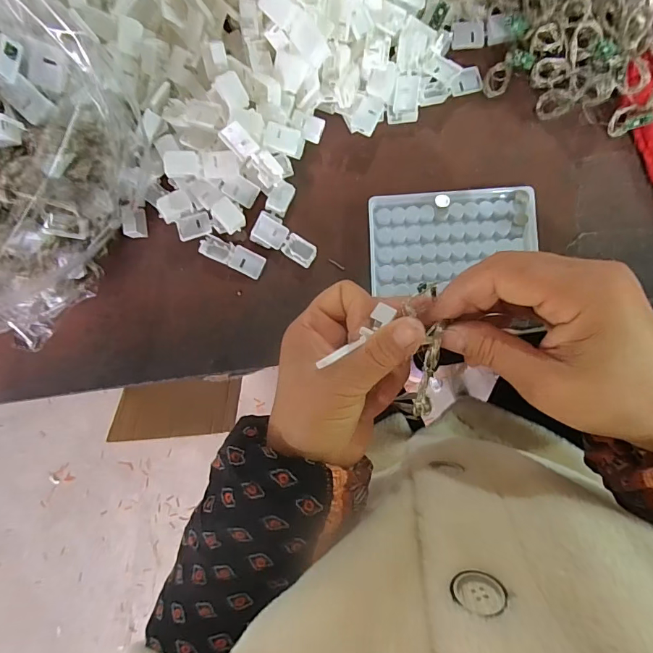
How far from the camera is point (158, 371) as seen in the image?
0.363 meters

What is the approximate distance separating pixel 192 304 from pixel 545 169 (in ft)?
1.019

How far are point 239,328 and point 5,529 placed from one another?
1.215 metres

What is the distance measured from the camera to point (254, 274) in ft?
1.175

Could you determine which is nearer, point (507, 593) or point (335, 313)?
point (507, 593)

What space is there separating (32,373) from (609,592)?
43.8 centimetres

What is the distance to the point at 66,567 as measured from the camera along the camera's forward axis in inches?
43.44

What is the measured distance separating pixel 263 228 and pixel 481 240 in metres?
0.178

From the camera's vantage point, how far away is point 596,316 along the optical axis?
0.586 feet

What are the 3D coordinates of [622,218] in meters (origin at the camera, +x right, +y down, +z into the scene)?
(0.234, -0.085, 0.333)

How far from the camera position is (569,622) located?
171 millimetres

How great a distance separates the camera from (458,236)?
34.2 cm

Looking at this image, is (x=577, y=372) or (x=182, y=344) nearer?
(x=577, y=372)

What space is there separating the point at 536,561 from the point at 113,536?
1.193m

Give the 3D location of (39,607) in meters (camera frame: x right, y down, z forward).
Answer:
(-0.746, 0.731, 1.098)

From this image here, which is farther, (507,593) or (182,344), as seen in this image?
(182,344)

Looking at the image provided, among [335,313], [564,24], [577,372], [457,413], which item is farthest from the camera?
[457,413]

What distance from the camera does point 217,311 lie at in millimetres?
360

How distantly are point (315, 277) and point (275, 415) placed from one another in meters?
0.143

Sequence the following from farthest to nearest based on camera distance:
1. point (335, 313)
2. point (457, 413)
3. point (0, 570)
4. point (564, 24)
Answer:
point (0, 570), point (457, 413), point (564, 24), point (335, 313)

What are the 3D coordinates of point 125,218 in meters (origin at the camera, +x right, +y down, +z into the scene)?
(-0.171, -0.092, 0.360)

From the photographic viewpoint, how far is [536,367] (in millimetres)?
200

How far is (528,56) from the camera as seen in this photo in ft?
1.102
